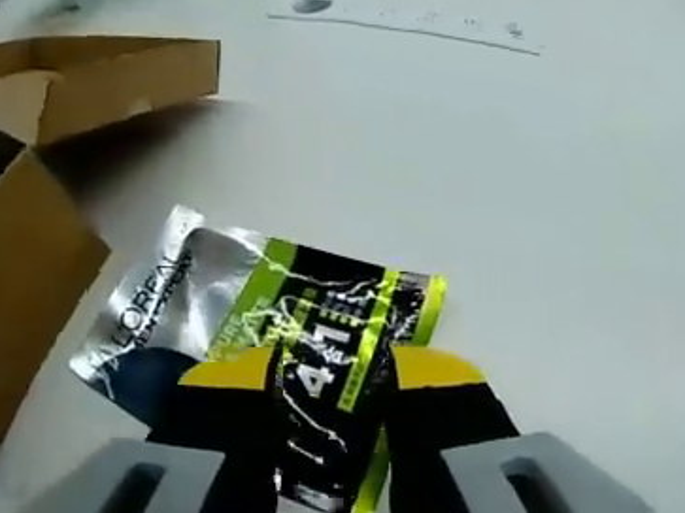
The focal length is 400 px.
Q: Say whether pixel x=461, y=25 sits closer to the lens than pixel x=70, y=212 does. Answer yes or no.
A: no
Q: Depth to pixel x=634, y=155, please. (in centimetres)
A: 22.5 cm
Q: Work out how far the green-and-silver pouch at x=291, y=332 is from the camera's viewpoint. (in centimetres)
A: 18.6 cm
